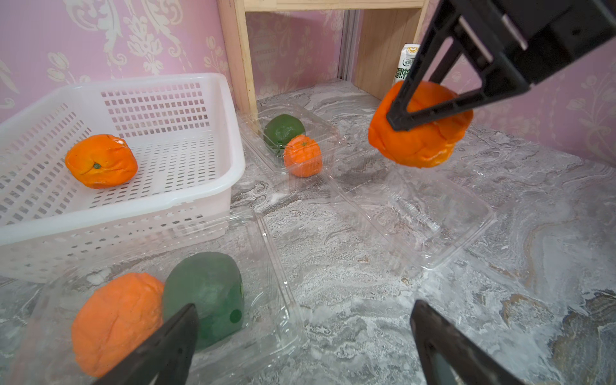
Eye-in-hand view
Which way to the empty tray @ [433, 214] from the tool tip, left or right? Right, no doubt.
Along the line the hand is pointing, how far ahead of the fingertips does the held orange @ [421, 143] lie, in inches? 4.1 inches in the pointing direction.
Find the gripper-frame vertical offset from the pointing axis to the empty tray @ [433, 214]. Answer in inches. In the gripper's frame, the vertical correction needed to align with the empty tray @ [433, 214] is 3.2 inches down.
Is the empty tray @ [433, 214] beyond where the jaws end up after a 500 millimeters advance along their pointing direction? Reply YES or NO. NO
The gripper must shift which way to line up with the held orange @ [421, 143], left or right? Right.
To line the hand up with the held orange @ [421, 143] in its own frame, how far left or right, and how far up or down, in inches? Move the gripper 3.6 inches to the right and 1.6 inches up.
